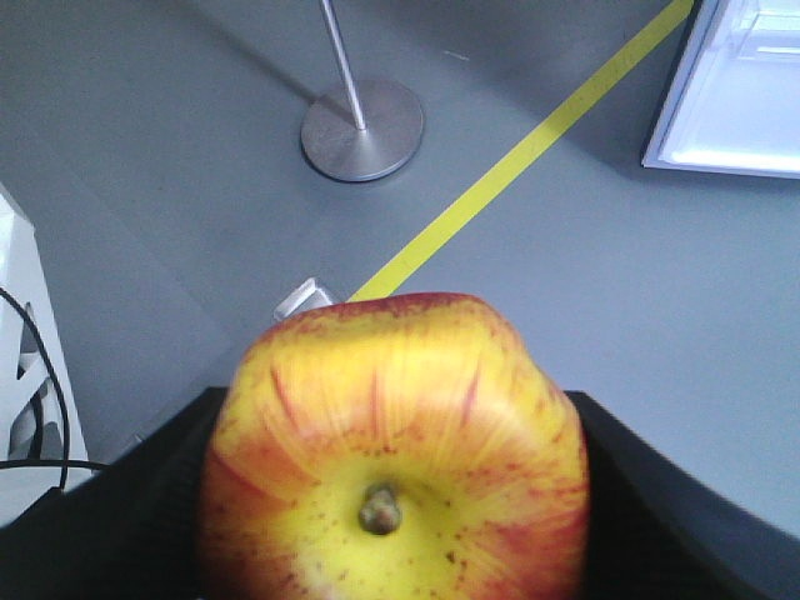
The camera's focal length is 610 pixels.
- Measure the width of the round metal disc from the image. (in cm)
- Around 27.8 centimeters, I'd say.
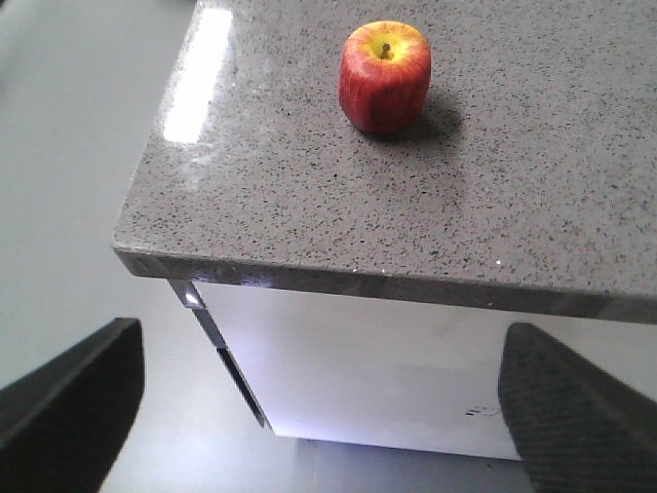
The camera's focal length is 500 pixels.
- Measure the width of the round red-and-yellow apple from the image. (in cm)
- Around 6.0 centimeters, I'd say.
